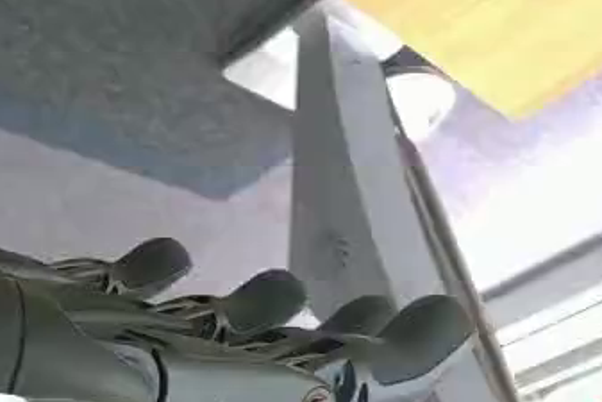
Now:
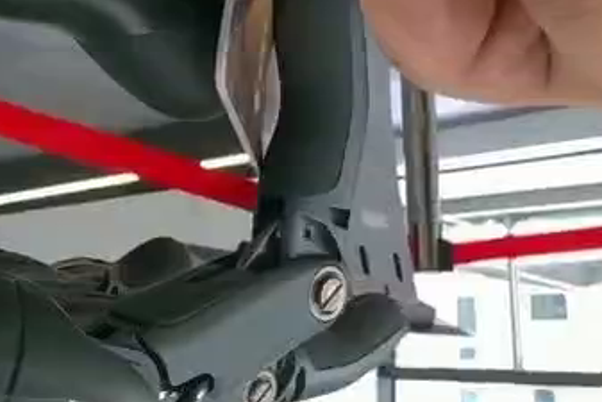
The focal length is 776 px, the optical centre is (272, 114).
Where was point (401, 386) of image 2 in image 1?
out of view
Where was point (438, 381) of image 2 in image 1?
out of view
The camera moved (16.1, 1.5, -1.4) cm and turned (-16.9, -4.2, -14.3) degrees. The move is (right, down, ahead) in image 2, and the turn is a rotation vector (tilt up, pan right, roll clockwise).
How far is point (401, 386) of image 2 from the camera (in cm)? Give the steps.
Match in image 1: out of view, so can't triangulate
Estimated depth ≈ 376.7 cm
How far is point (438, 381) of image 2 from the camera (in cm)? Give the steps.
Match in image 1: out of view, so can't triangulate
Estimated depth ≈ 368.8 cm
